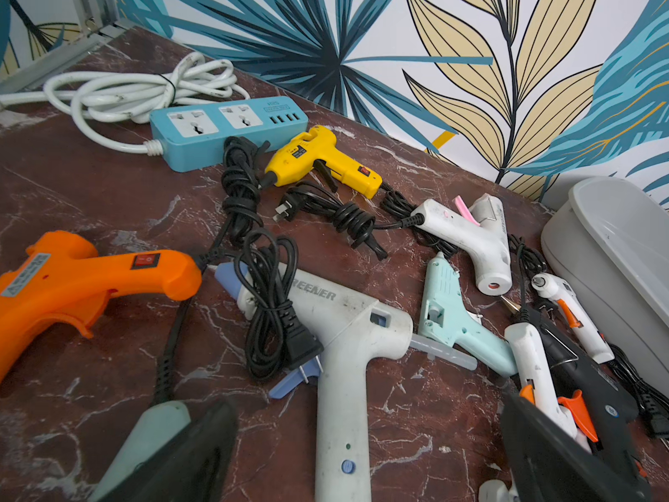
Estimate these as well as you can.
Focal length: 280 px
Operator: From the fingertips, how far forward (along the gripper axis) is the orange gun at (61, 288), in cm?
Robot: Approximately 7.6 cm
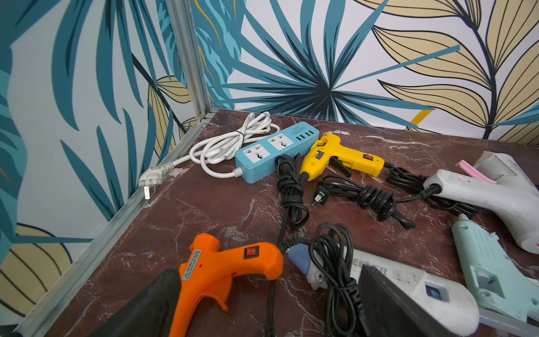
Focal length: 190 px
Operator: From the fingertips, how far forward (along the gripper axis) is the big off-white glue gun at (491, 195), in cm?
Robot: Approximately 13.4 cm
